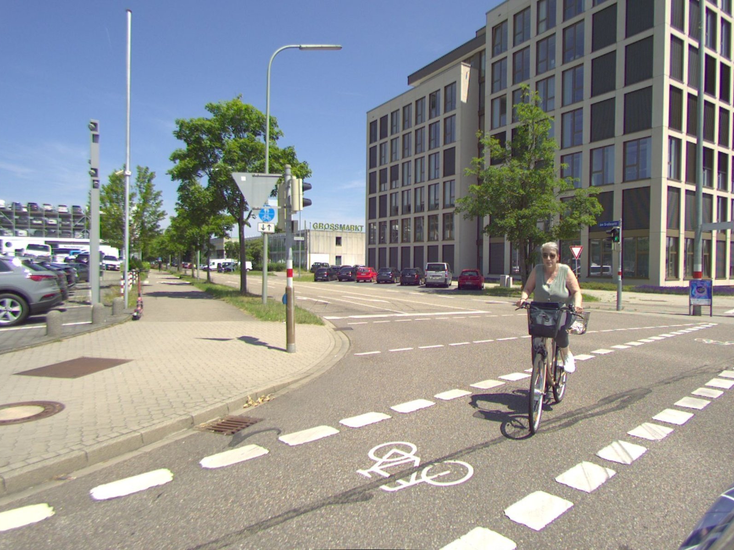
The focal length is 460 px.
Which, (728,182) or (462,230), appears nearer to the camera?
(728,182)

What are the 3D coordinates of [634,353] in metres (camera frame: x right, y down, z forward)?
(4.70, 1.32, 7.98)

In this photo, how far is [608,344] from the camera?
890 cm

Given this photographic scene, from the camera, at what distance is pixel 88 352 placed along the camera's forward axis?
289 inches

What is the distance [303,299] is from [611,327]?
12.3 meters

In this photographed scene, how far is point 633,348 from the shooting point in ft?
27.9

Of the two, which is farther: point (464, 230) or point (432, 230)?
point (432, 230)

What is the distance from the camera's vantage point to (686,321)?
13.6 meters

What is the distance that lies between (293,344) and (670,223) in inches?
1337

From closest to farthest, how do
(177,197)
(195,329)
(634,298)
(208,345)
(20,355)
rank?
1. (20,355)
2. (208,345)
3. (195,329)
4. (177,197)
5. (634,298)

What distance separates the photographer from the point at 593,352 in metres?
8.08

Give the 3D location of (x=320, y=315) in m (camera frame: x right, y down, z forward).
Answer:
(-1.42, 1.19, 14.13)

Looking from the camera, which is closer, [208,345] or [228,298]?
[208,345]

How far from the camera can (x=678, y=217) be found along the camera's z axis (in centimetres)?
3310

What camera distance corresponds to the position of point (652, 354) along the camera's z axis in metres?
7.85

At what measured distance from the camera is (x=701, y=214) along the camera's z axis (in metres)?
34.8

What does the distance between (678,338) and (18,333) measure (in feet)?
44.6

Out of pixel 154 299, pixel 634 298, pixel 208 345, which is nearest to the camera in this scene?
pixel 208 345

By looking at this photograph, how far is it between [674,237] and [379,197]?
123 ft

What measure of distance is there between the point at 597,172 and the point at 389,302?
89.1ft

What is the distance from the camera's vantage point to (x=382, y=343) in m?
9.19

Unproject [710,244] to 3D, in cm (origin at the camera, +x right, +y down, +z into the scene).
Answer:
(2773, -240, 3659)

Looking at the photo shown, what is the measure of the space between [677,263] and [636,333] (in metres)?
28.6
